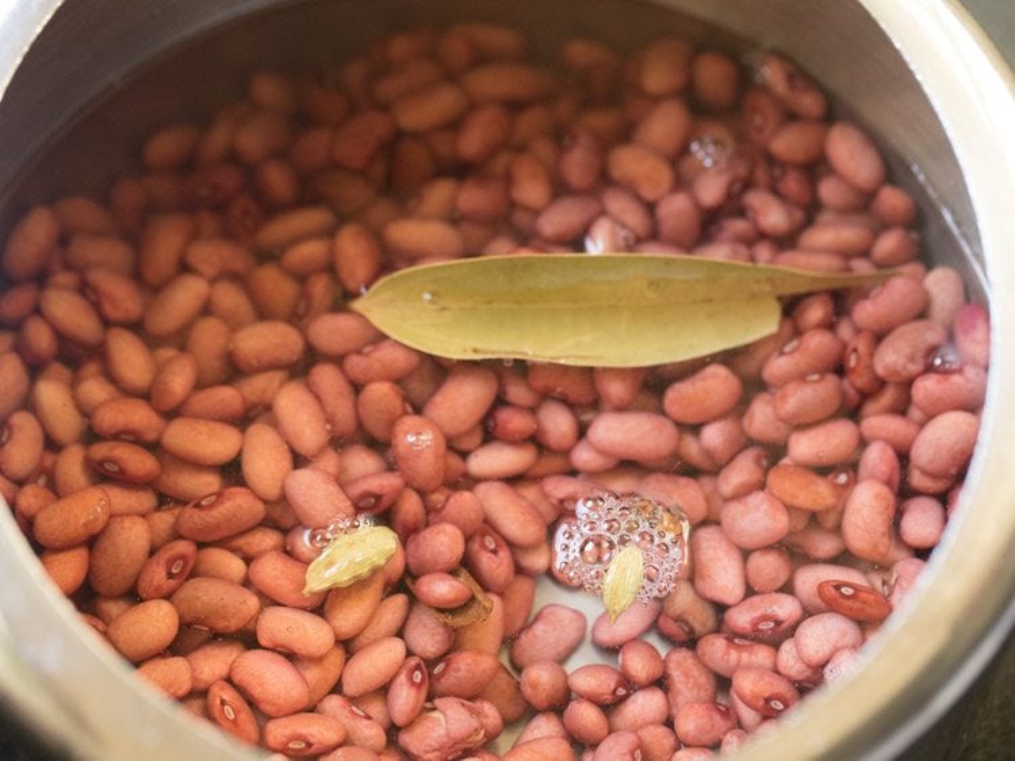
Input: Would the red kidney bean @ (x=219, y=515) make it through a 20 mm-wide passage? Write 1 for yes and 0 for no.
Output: 1
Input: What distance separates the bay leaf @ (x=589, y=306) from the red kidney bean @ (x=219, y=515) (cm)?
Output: 7.3 cm
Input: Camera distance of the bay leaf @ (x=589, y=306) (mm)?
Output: 335 mm
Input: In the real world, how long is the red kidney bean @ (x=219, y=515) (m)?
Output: 0.015 m
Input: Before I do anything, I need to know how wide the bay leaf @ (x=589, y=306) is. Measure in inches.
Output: 0.8 in
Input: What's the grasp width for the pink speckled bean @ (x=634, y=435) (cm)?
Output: 0.8 cm
